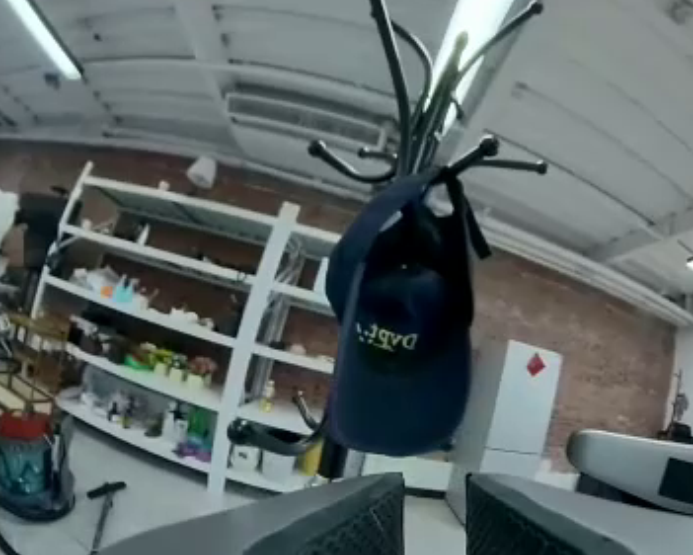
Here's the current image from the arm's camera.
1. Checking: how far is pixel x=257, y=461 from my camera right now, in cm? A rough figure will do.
It's 177 cm away.
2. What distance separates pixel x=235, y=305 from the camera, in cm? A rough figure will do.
Around 210 cm.
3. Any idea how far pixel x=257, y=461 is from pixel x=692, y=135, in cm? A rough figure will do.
approx 347 cm
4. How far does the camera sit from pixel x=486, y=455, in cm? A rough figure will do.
Around 172 cm.
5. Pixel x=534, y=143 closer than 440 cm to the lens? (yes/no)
yes
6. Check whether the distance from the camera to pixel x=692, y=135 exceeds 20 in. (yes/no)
yes
